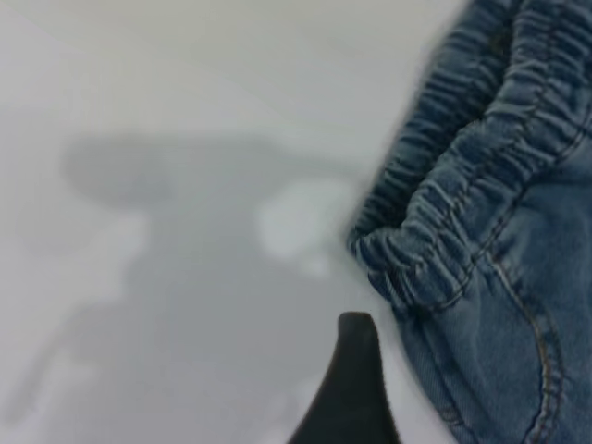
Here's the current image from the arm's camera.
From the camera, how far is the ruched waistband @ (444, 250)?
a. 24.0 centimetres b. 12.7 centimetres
a
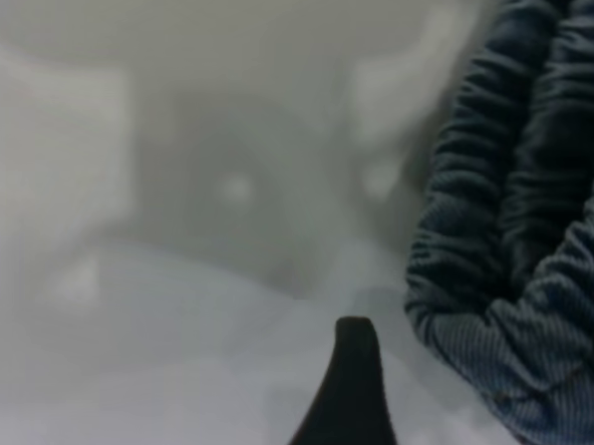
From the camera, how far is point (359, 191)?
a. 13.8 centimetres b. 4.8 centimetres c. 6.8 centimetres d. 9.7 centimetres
a
